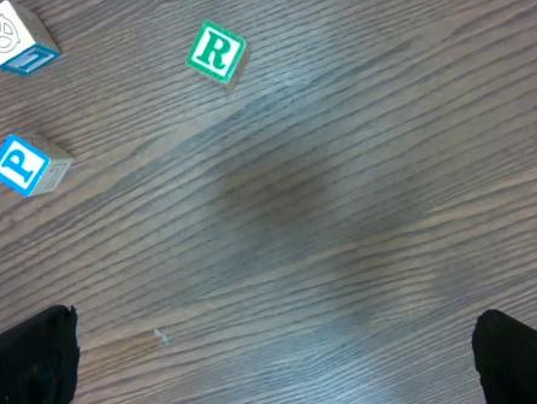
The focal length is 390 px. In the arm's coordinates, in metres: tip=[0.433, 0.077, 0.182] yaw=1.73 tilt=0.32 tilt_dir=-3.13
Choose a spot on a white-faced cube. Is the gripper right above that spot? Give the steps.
White-faced cube: pixel (15, 37)
Going straight down, the gripper lands at: (274, 204)
Offset right in the picture ≈ -0.157 m
Offset up in the picture ≈ 0.105 m
Picture right, in the arm's axes = (cos(yaw), sin(yaw)) = (cos(1.73), sin(1.73)) = (-0.159, 0.987)
Picture up, in the arm's axes = (-sin(yaw), cos(yaw)) = (-0.987, -0.159)
Move = offset right × picture right + offset up × picture up = -0.157 × (-0.159, 0.987) + 0.105 × (-0.987, -0.159) = (-0.079, -0.172) m
Goal = tip + move = (0.433, 0.077) + (-0.079, -0.172) = (0.354, -0.095) m
Distance to move = √((-0.079)² + (-0.172)²) = 0.189 m
Lined up (within 0.02 m)? 0.189 ≥ 0.02, so no
